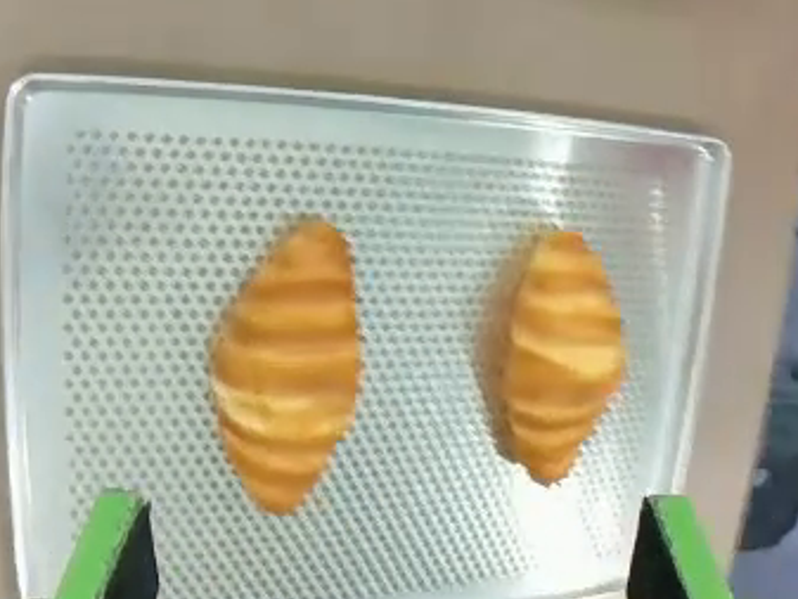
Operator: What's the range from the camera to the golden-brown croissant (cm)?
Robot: 38.9
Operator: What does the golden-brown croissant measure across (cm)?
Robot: 7.1
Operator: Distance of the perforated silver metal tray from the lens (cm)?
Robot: 38.5
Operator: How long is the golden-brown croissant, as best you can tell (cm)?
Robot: 14.3
